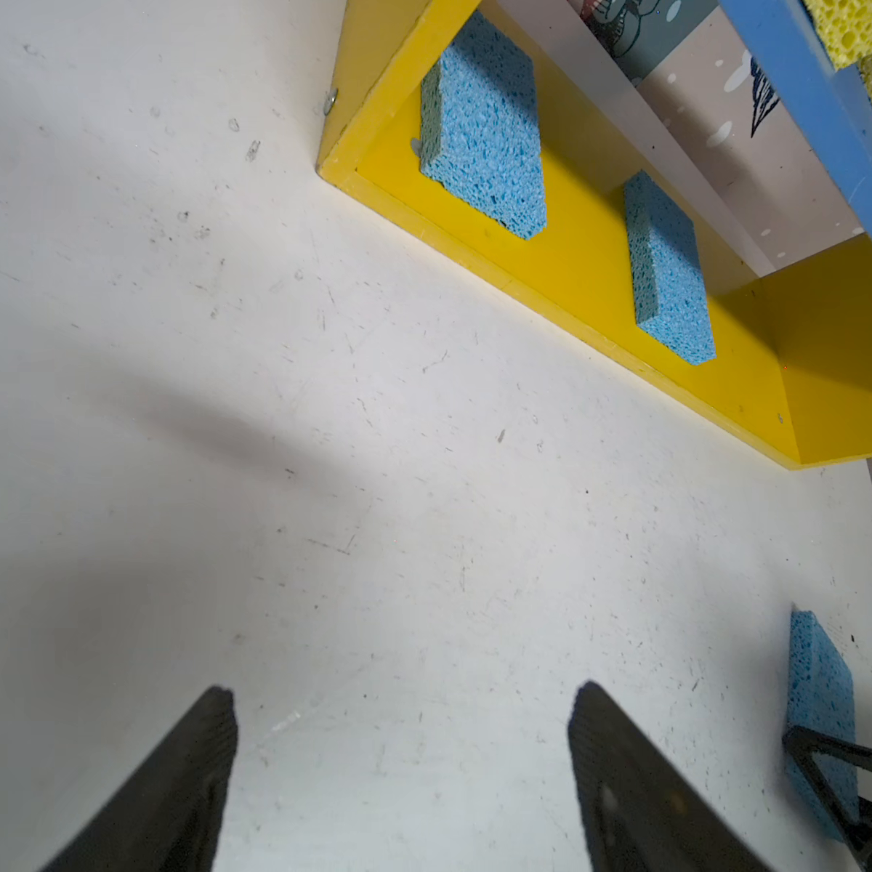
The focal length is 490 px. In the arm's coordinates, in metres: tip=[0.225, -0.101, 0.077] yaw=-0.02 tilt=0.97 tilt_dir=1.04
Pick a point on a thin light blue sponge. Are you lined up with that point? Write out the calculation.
Thin light blue sponge: pixel (478, 137)
Going straight down, the gripper lands at: (256, 674)
Error right in the image ~ 0.081 m
Error up in the image ~ 0.225 m
Image right, in the arm's axes = (cos(yaw), sin(yaw)) = (cos(-0.02), sin(-0.02)) = (1.000, -0.020)
Image up, in the arm's axes = (-sin(yaw), cos(yaw)) = (0.020, 1.000)
Move = error right * image right + error up * image up = 0.081 * (1.000, -0.020) + 0.225 * (0.020, 1.000) = (0.086, 0.223) m
New position = tip + move = (0.225, -0.101) + (0.086, 0.223) = (0.311, 0.122) m
Distance to move = sqrt(0.086**2 + 0.223**2) = 0.239 m
Lined up (within 0.02 m)? 0.239 >= 0.02, so no
